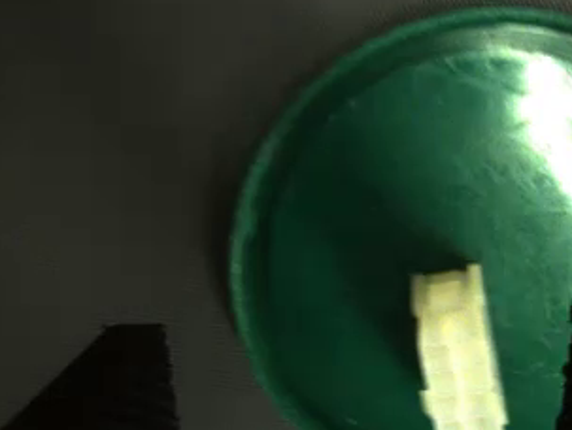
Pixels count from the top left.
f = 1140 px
Q1. Please verify whether the lens is less than 51cm from the surface at (238, 408).
A1. Yes

Q2. In this picture, how far from the camera is the surface at (201, 123)? (Unit: centimeters)
A2. Around 22.2cm.

Q3. What depth does the camera see the surface at (167, 251) at? (Unit: centimeters)
A3. It's roughly 23.1cm from the lens.

